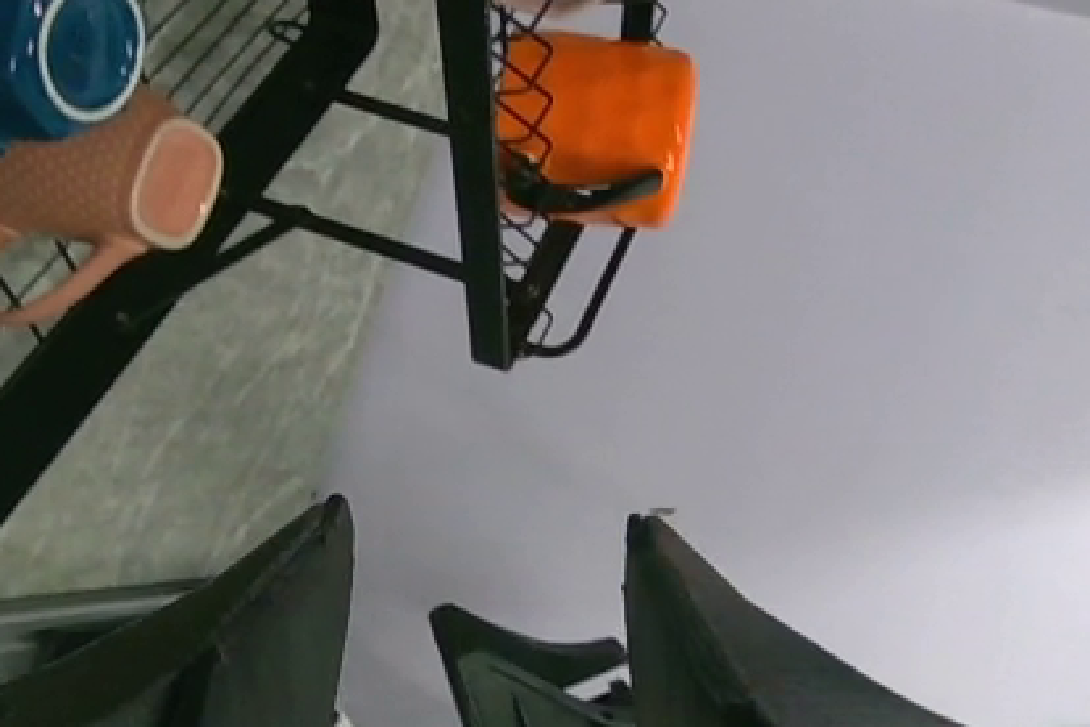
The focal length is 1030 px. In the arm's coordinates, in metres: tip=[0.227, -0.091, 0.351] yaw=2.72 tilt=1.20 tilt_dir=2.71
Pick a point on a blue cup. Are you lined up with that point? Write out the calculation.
Blue cup: at (19, 6)
Where the gripper would land if it went straight down: left of the image
Offset right in the image ≈ 0.133 m
Offset up in the image ≈ -0.032 m
Image right, in the arm's axes = (cos(yaw), sin(yaw)) = (cos(2.72), sin(2.72)) = (-0.912, 0.409)
Image up, in the arm's axes = (-sin(yaw), cos(yaw)) = (-0.409, -0.912)
Move = offset right × image right + offset up × image up = 0.133 × (-0.912, 0.409) + (-0.032) × (-0.409, -0.912) = (-0.108, 0.084) m
Goal = tip + move = (0.227, -0.091) + (-0.108, 0.084) = (0.119, -0.007) m
Distance to move = √((-0.108)² + 0.084²) = 0.137 m
Lined up (within 0.02 m)? 0.137 ≥ 0.02, so no
